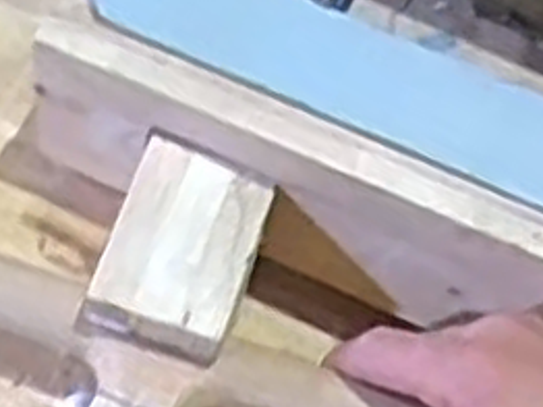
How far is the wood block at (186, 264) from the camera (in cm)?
54.8
